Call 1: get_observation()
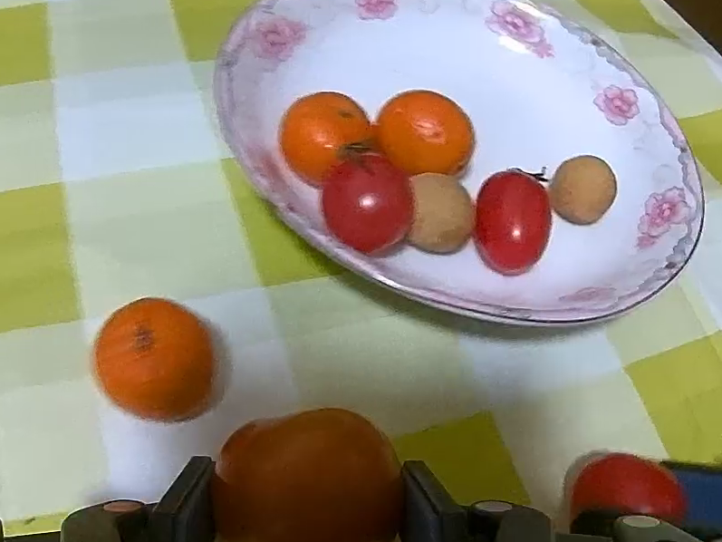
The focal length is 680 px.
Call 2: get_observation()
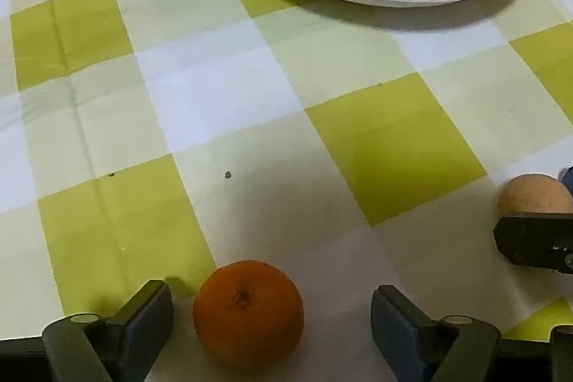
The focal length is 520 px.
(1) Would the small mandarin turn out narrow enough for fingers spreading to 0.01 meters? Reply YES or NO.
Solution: NO.
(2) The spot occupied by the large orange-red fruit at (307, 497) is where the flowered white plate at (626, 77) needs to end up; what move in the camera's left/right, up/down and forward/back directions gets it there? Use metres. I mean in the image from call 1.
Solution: 0.135 meters to the left, 0.137 meters down and 0.131 meters back.
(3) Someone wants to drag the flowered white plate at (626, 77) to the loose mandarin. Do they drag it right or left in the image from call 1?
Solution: Left.
